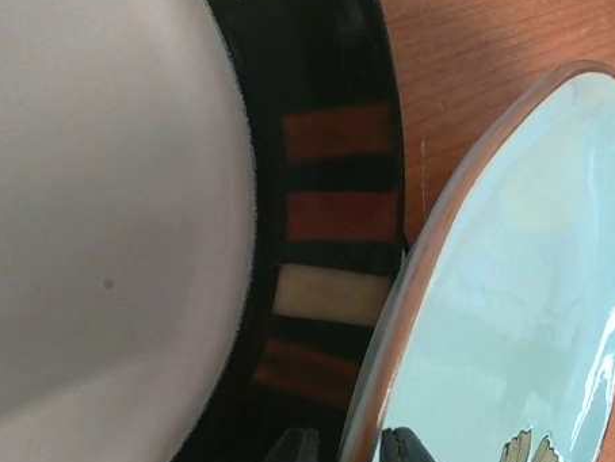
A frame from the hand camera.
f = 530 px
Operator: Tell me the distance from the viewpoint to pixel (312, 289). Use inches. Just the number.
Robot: 4.5
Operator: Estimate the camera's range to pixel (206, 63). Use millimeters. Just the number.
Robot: 111
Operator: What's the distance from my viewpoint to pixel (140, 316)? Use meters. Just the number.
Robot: 0.109
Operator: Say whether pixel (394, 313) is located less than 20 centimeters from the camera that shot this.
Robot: yes
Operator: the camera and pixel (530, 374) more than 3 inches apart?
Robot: yes
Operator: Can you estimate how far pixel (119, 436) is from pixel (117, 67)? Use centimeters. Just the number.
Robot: 7.3
